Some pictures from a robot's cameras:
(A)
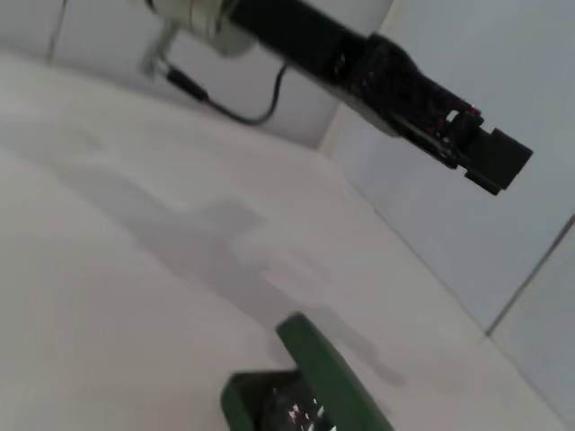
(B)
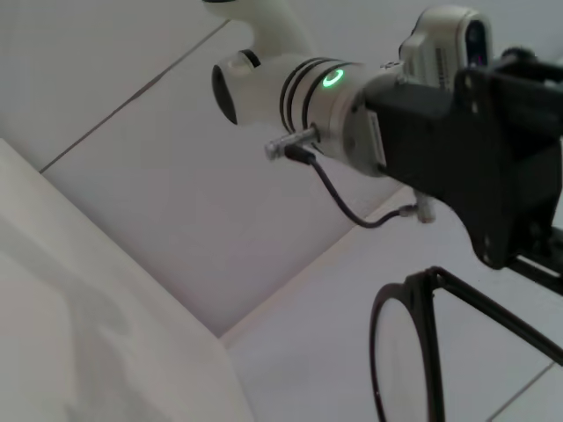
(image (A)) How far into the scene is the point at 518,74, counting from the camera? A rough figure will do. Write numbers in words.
Fifty centimetres.
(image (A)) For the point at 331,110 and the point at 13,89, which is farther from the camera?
The point at 331,110.
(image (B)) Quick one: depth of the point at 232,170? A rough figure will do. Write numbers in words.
Sixty-eight centimetres.
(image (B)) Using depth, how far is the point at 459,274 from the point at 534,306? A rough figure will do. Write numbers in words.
Ten centimetres.
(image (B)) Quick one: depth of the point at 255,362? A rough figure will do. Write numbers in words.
Seventy-two centimetres.
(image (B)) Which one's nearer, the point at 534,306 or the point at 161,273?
The point at 534,306.
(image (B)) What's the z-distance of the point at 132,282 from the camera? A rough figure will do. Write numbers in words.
Sixty centimetres.
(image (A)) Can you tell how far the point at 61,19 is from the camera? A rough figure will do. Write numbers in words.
Fifty-one centimetres.
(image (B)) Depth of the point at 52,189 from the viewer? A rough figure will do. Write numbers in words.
Sixty centimetres.
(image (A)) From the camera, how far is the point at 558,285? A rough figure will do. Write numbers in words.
Forty-four centimetres.
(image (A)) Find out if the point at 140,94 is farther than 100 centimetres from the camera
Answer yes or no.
No.
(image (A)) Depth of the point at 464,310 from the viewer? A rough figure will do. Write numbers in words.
Fifty centimetres.
